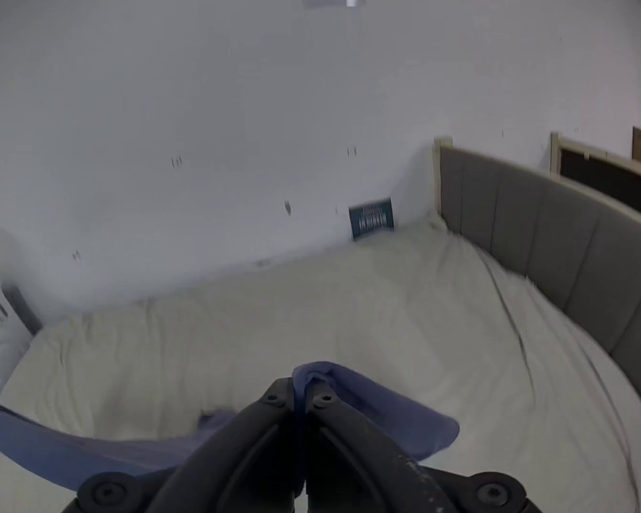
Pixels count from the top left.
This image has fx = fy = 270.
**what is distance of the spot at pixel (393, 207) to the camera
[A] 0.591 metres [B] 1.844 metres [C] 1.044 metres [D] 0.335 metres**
[C] 1.044 metres

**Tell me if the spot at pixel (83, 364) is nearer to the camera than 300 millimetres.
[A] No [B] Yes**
[A] No

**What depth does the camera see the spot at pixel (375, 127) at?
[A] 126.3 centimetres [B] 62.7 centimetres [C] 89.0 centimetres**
[C] 89.0 centimetres

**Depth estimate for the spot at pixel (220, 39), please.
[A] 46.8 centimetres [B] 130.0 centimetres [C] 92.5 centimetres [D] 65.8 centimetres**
[D] 65.8 centimetres

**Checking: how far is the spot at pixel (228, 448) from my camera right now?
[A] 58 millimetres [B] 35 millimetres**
[A] 58 millimetres

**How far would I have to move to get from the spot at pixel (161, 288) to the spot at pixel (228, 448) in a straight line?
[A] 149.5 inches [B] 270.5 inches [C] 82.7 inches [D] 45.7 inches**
[D] 45.7 inches

